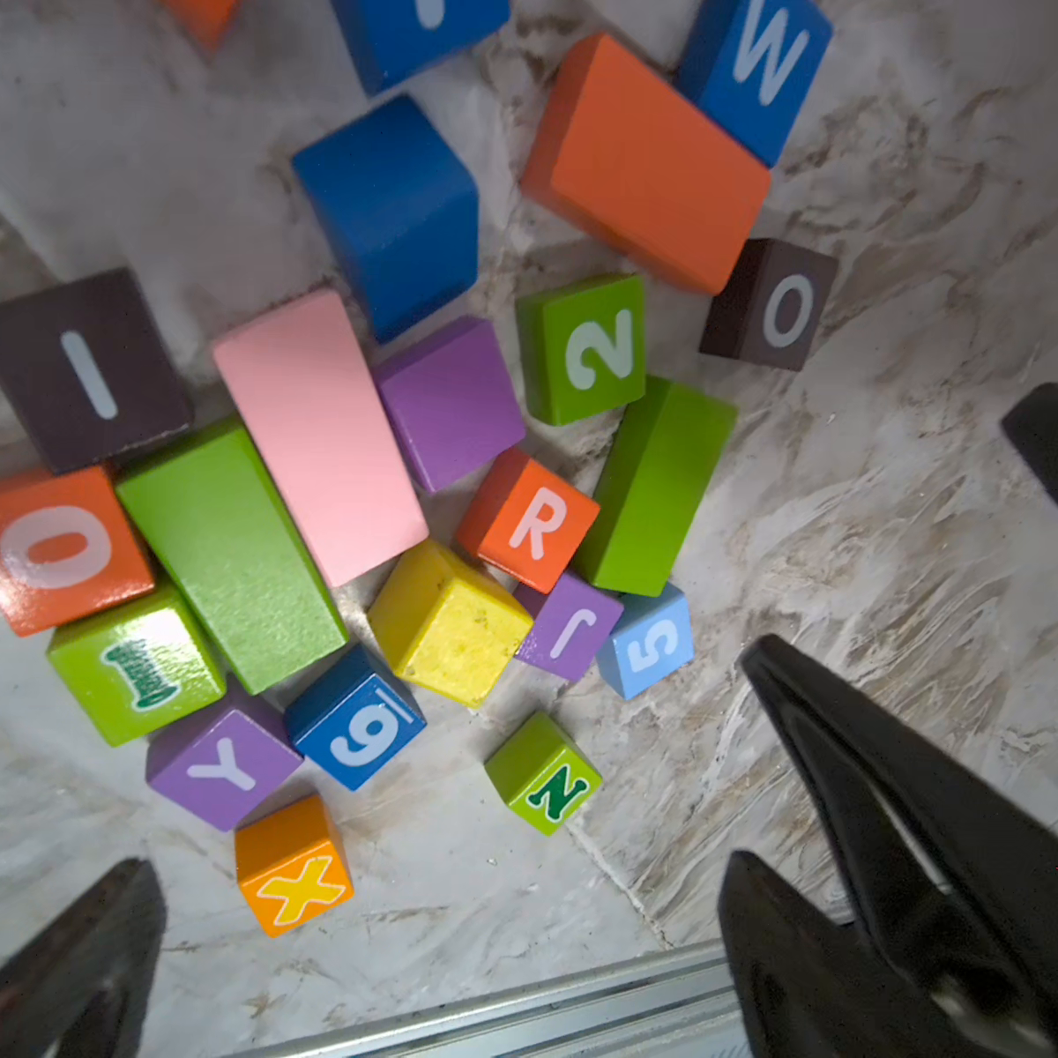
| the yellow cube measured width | 0.04 metres. |
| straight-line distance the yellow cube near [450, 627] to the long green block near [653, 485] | 0.08 metres. |
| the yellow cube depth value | 0.15 metres. |
